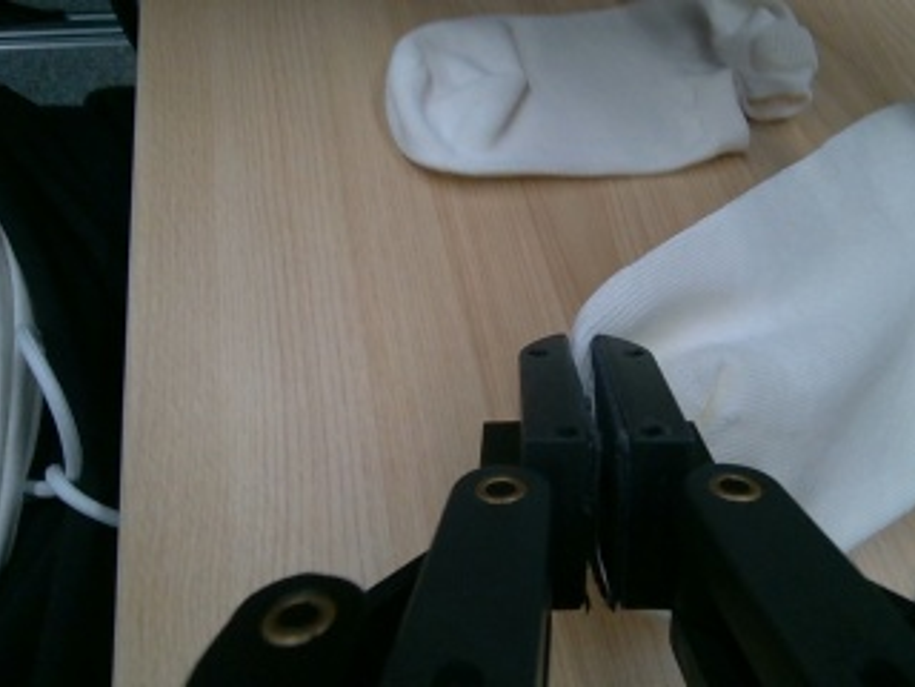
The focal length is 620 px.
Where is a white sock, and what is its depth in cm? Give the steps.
Location: (584, 93)
Endpoints: (387, 87), (807, 87)
Apparent size = 807 - 387 = 420 px
Physical size ≈ 15.4 cm
Depth = focal length · physical size / apparent size = 620 · 15.4 / 420 = 22.7 cm
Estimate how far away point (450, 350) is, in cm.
16.2
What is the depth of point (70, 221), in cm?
23.2
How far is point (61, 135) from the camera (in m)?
0.26
